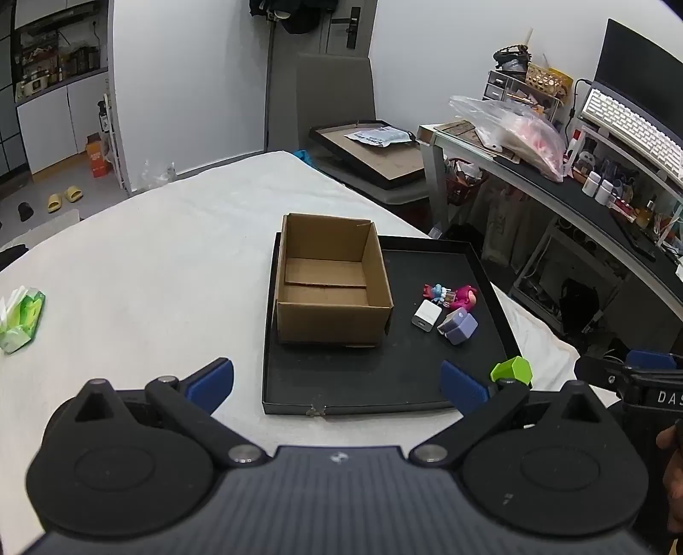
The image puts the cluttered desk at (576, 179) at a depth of 620 millimeters.
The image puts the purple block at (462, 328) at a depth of 486 millimeters.
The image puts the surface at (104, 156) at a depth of 1641 millimeters.
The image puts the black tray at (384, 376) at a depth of 454 millimeters.
